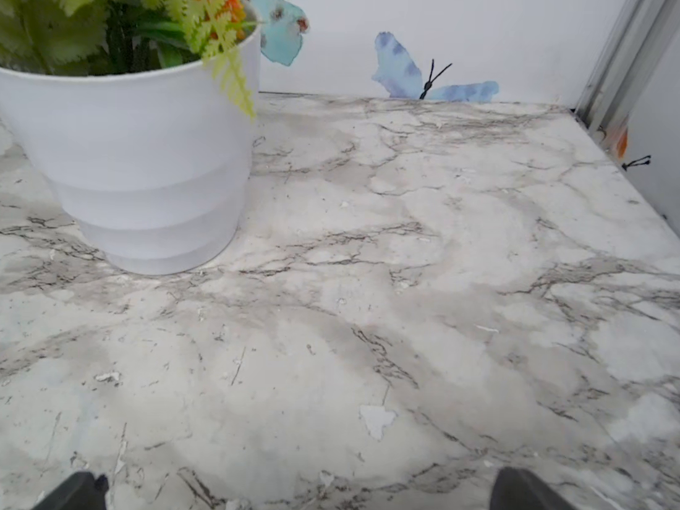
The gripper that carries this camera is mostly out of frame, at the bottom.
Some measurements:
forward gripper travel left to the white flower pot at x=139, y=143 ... 107 mm
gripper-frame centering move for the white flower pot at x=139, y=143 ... 60 mm to the left, 53 mm up
